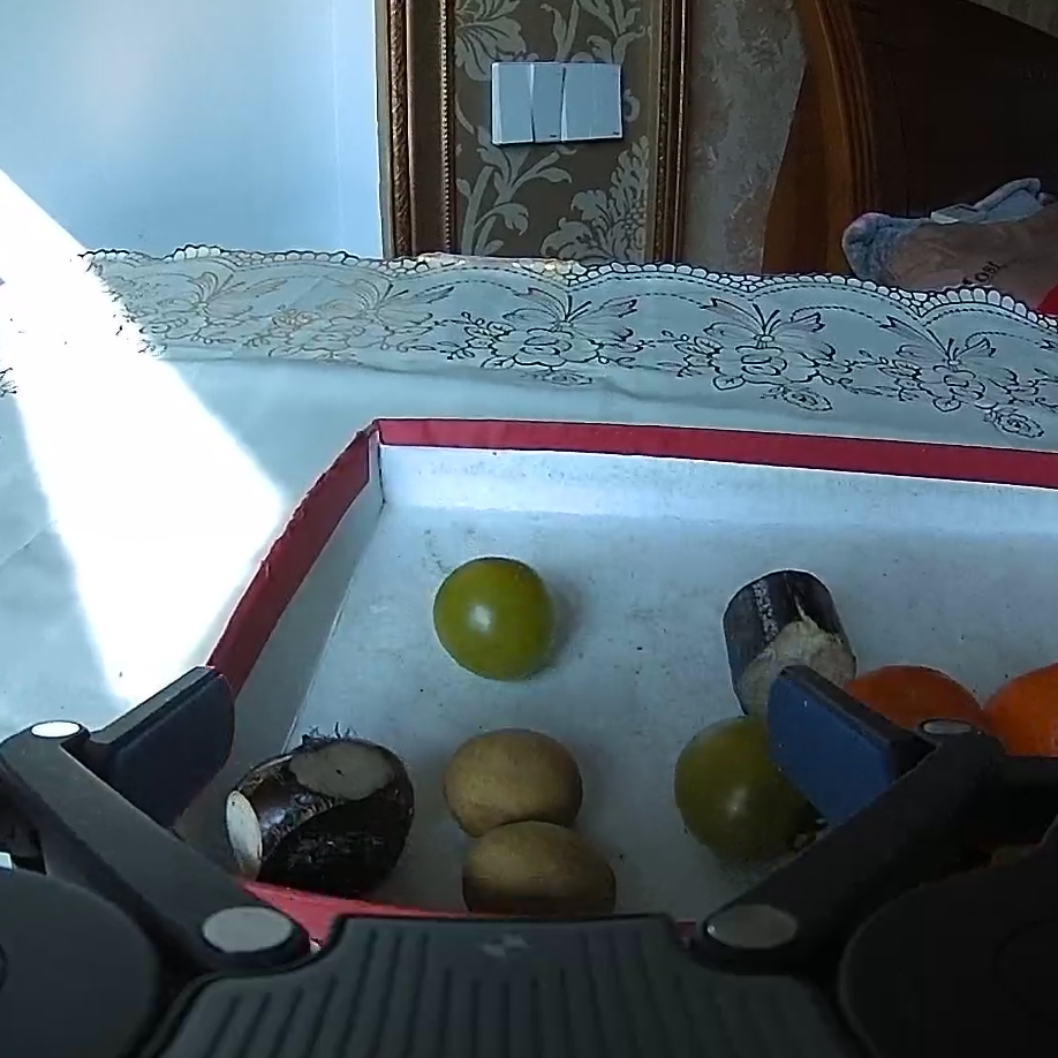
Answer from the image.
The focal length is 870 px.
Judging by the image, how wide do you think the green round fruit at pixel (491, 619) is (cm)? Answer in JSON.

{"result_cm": 3.4}

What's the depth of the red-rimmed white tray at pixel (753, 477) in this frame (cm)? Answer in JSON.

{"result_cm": 30.3}

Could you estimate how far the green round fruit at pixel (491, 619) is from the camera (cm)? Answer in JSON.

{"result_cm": 23.0}

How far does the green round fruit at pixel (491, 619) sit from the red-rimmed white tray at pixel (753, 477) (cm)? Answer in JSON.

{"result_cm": 12.4}

